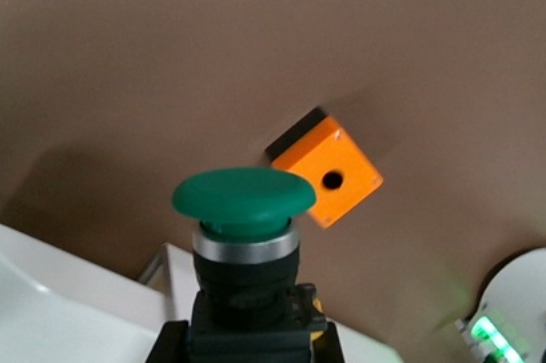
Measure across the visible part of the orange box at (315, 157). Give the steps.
Physical size ≈ 9.8 cm
Edges: (292, 128), (354, 206)
Size in the image = √((354 − 292)² + (206 − 128)²) = 100 px
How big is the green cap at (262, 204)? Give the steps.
Physical size ≈ 3.7 cm
Edges: (172, 204), (314, 204)
Size in the image = 314 − 172 = 142 px
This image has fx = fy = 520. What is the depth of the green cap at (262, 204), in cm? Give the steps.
Distance from the camera = focal length × physical size ÷ size in the image = 520 × 3.7 ÷ 142 = 13.5 cm
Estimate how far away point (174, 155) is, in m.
0.494
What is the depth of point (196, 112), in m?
0.480
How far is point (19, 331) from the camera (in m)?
0.438
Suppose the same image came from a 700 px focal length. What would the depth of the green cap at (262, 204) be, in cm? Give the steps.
Distance from the camera = focal length × physical size ÷ size in the image = 700 × 3.7 ÷ 142 = 18.2 cm
